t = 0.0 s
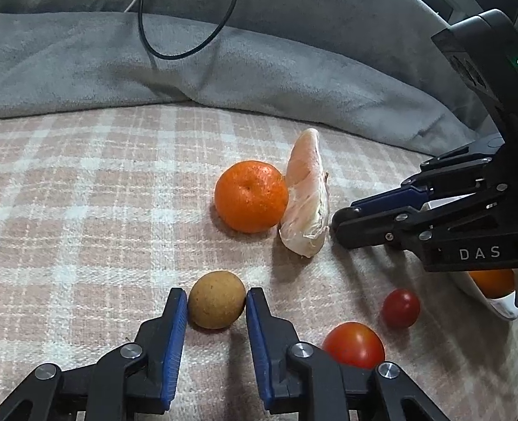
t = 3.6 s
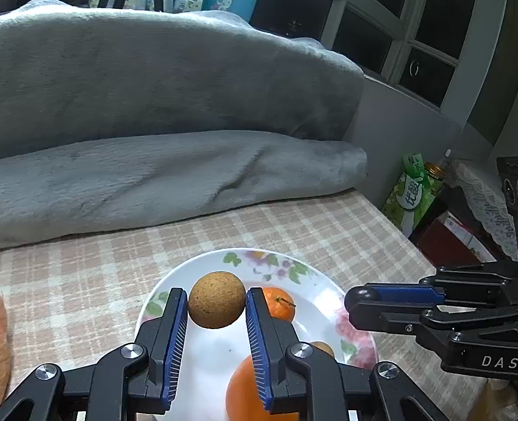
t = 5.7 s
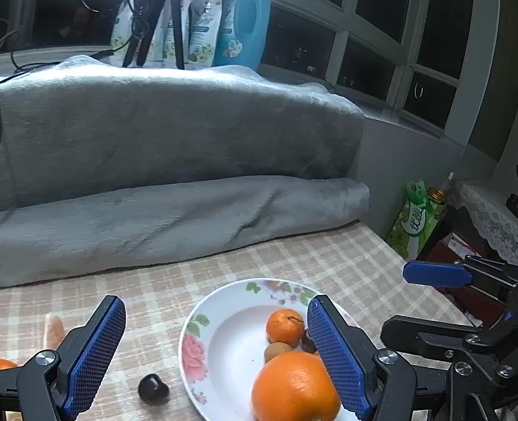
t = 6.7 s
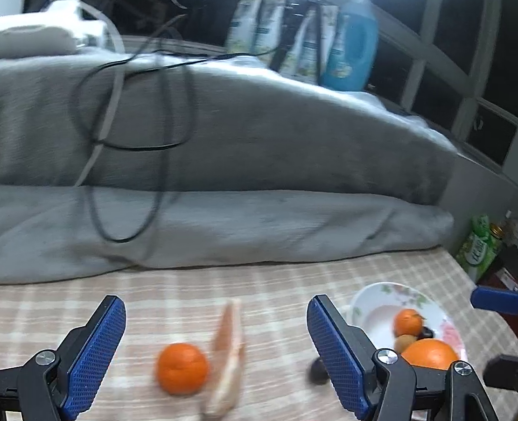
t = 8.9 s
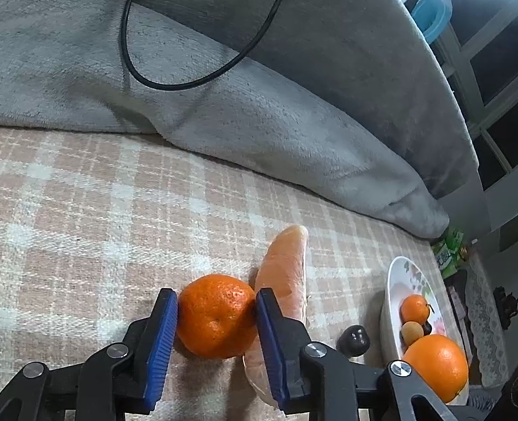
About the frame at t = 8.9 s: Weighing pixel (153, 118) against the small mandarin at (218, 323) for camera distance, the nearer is the small mandarin at (218, 323).
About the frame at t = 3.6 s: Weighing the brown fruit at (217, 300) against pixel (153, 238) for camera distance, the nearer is the brown fruit at (217, 300).
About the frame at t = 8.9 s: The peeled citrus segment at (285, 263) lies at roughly 16.1 centimeters from the camera.
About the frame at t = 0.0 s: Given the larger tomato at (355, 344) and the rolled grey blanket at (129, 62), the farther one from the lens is the rolled grey blanket.
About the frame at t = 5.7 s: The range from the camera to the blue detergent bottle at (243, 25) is 58.2 centimeters.
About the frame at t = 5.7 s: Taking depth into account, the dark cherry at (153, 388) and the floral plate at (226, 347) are 7.9 centimeters apart.
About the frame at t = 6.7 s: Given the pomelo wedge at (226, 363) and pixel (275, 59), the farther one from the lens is pixel (275, 59).
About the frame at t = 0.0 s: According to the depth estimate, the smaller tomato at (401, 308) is 14.7 centimeters from the camera.
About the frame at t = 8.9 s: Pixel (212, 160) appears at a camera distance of 21.1 centimeters.
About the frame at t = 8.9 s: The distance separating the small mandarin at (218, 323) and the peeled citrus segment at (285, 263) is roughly 6.1 centimeters.
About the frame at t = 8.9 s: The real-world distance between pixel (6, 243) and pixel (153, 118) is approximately 11.3 centimeters.
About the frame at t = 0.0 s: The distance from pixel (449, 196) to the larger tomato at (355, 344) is 12.1 centimeters.
